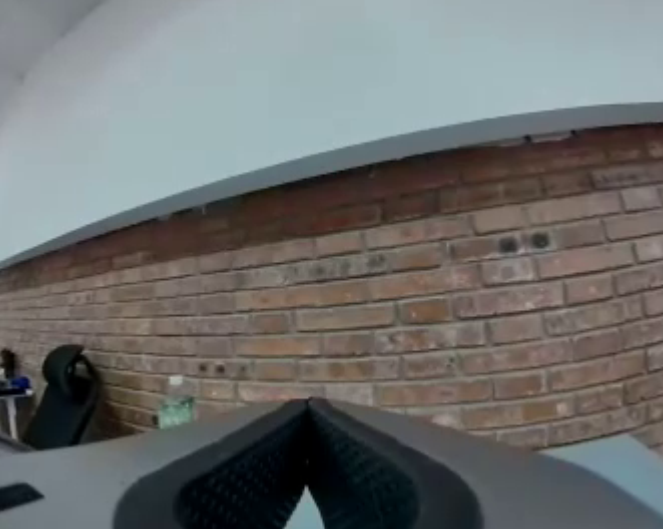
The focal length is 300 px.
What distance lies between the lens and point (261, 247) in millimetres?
796

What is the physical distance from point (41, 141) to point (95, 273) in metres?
0.95

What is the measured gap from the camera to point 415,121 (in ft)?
1.88

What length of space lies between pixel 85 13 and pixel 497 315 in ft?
9.67

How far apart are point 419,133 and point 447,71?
16.5 centimetres

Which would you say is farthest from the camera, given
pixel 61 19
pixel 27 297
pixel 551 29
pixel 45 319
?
pixel 61 19

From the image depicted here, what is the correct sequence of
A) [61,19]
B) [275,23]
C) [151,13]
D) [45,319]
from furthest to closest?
[61,19]
[45,319]
[151,13]
[275,23]

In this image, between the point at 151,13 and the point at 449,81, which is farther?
the point at 151,13

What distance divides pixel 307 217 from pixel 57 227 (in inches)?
41.15

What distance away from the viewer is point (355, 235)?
0.72 meters

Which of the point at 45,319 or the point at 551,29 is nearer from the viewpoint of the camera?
the point at 551,29

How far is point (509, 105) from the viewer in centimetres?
52.1

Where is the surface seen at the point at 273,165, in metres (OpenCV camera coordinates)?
(-0.131, -0.226, 0.658)

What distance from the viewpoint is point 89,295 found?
3.313 ft

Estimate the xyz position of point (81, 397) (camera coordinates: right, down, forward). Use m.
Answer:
(-0.765, 0.428, 0.725)

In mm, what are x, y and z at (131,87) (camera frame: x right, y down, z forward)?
(-753, -674, 900)

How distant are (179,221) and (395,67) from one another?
0.77 metres

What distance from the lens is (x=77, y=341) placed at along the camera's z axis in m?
1.01

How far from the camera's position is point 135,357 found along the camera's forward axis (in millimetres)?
887

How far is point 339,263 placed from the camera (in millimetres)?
727

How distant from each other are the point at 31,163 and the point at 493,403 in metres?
2.23

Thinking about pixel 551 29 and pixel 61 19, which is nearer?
pixel 551 29

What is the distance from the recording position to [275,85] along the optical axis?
2.253ft
